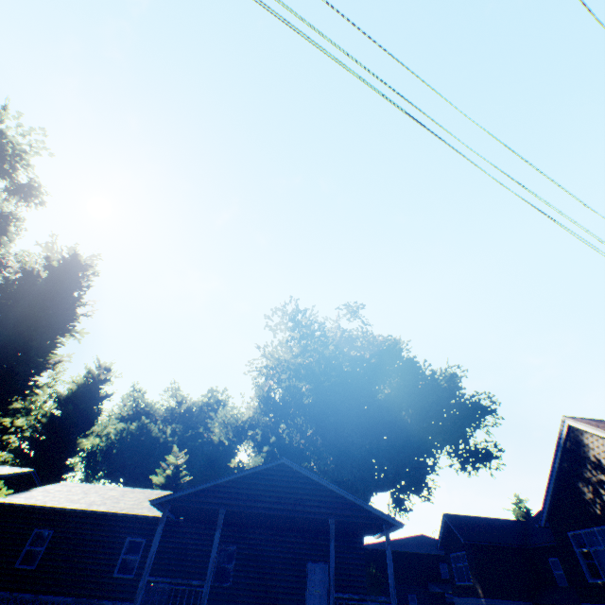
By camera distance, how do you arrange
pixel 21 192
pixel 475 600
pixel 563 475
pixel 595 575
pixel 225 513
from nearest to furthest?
pixel 225 513, pixel 563 475, pixel 595 575, pixel 475 600, pixel 21 192

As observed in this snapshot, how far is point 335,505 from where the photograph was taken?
14180 millimetres

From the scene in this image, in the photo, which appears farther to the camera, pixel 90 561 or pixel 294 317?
pixel 294 317

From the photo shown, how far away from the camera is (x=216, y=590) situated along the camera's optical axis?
50.8ft

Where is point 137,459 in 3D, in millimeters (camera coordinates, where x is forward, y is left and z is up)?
(51625, 28152, -26861)

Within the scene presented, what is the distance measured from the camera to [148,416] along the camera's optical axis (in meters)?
62.2

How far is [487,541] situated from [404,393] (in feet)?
44.1

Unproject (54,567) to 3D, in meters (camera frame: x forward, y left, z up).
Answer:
(15.52, 12.73, -13.61)

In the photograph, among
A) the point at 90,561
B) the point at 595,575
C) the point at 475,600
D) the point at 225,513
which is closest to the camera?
the point at 225,513

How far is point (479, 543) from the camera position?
25016 millimetres

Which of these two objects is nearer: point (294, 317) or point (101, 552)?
point (101, 552)

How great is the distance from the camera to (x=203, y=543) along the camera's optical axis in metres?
16.7

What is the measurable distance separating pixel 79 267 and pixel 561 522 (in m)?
29.2

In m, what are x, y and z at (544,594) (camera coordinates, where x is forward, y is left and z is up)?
(22.91, -18.29, -22.08)

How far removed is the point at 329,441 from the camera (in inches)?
1249

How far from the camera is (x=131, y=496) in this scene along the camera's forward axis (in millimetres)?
19781

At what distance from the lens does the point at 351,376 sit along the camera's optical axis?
33500 mm

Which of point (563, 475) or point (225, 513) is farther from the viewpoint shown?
point (563, 475)

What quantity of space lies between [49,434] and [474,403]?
1896 inches

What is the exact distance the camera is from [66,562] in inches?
618

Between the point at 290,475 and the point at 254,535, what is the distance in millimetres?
5609

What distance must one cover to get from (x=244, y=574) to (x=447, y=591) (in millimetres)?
36316

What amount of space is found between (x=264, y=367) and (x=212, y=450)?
111 feet
